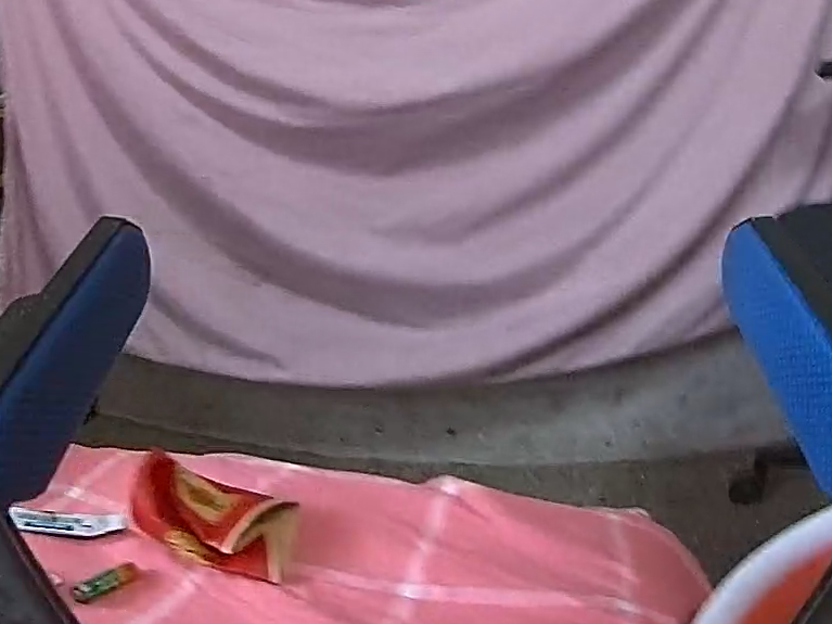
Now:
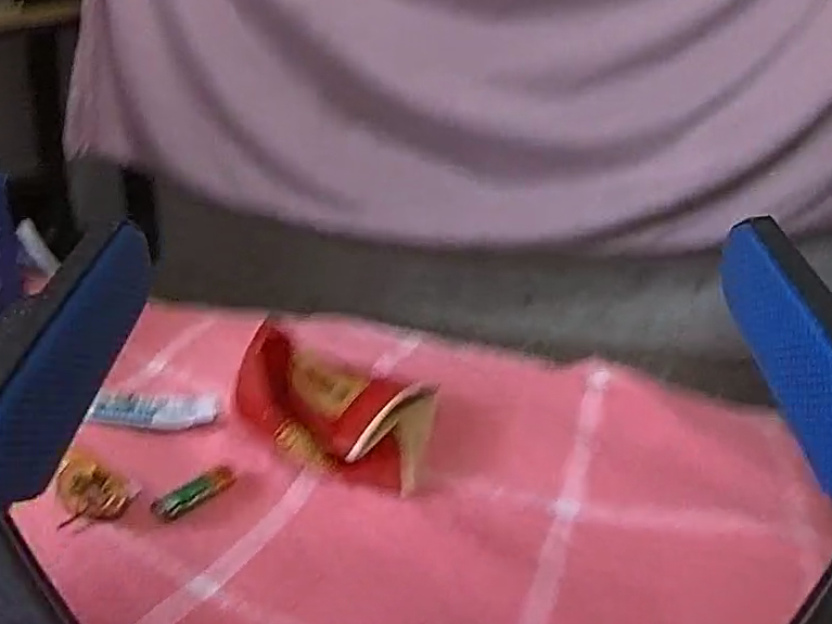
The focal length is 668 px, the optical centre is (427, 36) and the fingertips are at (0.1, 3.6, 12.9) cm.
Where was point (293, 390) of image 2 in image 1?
[178, 503]
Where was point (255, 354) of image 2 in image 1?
[145, 477]
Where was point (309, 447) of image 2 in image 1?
[193, 548]
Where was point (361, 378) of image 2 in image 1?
[236, 494]
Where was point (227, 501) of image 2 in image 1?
[132, 589]
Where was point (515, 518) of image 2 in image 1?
[366, 597]
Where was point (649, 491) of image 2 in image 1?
[484, 576]
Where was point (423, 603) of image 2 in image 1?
out of view
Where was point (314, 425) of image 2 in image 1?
[197, 531]
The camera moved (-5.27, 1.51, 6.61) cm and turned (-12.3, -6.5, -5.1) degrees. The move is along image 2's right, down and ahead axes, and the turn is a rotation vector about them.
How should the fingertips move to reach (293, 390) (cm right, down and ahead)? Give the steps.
Match in image 1: (178, 503)
Lens distortion: too large to triangulate
Depth ≈ 24.0 cm
Right of the camera ≈ -5.4 cm
Down from the camera ≈ 14.3 cm
Offset = (right, down, depth) − fingertips = (-5.4, 14.3, 24.0) − (0.1, 3.6, 12.9) = (-5.5, 10.7, 11.1) cm
Would the fingertips close on that exact spot? no
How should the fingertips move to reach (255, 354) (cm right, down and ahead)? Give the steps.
Match in image 1: (145, 477)
Lens distortion: too large to triangulate
Depth ≈ 23.7 cm
Right of the camera ≈ -6.8 cm
Down from the camera ≈ 12.6 cm
Offset = (right, down, depth) − fingertips = (-6.8, 12.6, 23.7) − (0.1, 3.6, 12.9) = (-6.9, 9.0, 10.8) cm
Would the fingertips close on that exact spot? no
